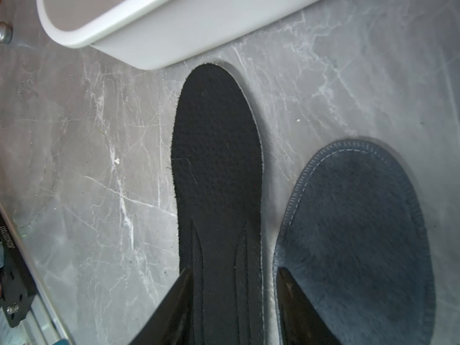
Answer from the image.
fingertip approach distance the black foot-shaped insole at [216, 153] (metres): 0.079
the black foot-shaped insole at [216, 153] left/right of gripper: left
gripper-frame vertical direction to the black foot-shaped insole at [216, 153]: up
